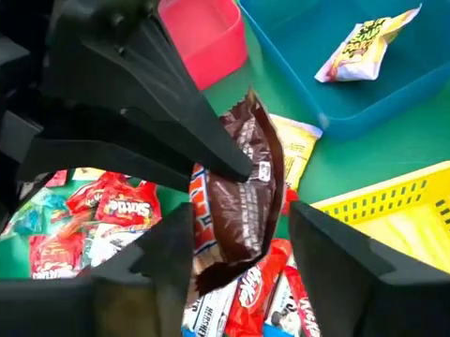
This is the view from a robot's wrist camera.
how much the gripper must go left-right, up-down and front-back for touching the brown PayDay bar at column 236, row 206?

0.1 cm left, 0.7 cm up and 0.3 cm back

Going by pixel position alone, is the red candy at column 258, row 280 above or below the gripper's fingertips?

Below

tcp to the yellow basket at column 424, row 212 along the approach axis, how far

Approx. 12.1 cm

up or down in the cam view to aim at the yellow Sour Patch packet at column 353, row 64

Up

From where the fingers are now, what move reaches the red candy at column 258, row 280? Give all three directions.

3.1 cm right, 12.6 cm down and 11.5 cm forward

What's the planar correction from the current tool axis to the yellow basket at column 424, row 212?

16.3 cm right and 6.3 cm down

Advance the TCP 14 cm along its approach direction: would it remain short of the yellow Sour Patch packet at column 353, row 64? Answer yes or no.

Yes

